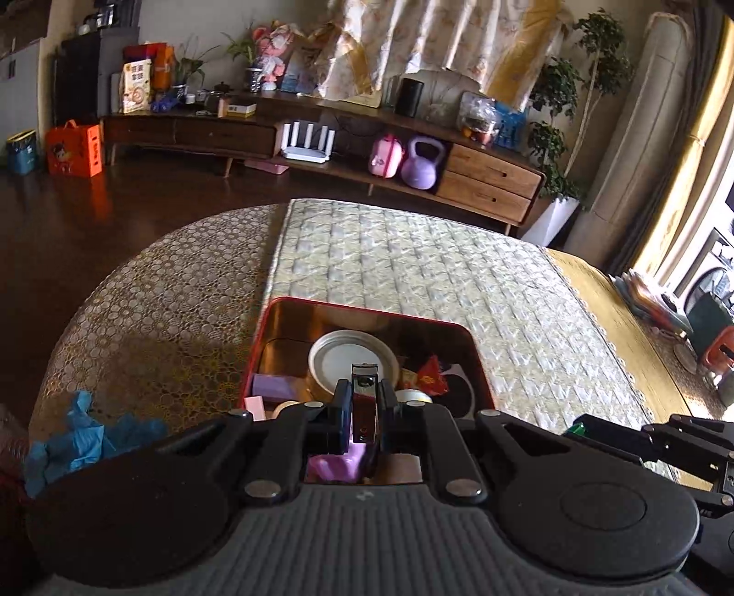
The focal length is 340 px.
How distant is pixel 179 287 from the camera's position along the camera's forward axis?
1.149 ft

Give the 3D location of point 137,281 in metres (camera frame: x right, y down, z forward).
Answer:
(-0.264, -0.029, 0.340)

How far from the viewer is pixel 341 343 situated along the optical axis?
0.300m

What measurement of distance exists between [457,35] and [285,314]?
171.8cm

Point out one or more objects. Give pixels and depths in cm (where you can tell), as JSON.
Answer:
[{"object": "red tin box", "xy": [264, 321], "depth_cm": 25.5}, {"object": "round patterned tablecloth", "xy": [152, 294], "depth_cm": 33.3}, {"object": "crumpled blue glove", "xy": [83, 440], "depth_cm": 16.4}, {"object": "white round lid", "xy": [351, 362]}, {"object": "metal nail clipper", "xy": [364, 404]}]

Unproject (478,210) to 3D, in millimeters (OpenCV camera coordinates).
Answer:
(591, -488, 1652)

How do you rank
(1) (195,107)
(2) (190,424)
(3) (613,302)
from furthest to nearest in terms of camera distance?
1. (1) (195,107)
2. (3) (613,302)
3. (2) (190,424)

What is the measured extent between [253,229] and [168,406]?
0.295 m

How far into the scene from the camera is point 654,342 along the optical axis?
0.515m

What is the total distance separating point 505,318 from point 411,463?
0.295 metres

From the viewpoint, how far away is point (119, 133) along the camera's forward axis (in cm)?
142.3

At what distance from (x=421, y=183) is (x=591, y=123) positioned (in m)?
1.071

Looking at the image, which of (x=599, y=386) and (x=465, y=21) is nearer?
(x=599, y=386)

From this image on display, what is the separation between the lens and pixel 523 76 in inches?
53.02

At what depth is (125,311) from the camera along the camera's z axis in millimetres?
304

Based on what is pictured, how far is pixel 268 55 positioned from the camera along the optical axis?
4.617 feet

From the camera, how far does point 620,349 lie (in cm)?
45.8

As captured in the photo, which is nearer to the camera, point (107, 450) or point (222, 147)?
point (107, 450)
